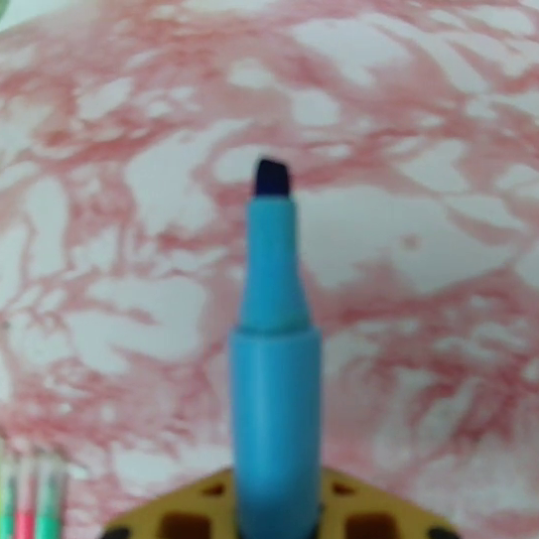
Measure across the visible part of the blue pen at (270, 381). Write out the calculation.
Physical span ≈ 1.3 cm
Endpoints: (231, 381), (320, 381)
Apparent span = 320 - 231 = 89 px
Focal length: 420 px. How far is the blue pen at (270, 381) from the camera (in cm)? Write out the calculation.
Distance from the camera = focal length × physical span / apparent span = 420 × 1.3 / 89 = 6.1 cm
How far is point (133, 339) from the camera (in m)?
0.205
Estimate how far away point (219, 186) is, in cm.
22.3
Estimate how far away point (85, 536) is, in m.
0.177
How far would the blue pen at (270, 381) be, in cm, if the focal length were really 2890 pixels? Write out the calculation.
Distance from the camera = focal length × physical span / apparent span = 2890 × 1.3 / 89 = 42.2 cm
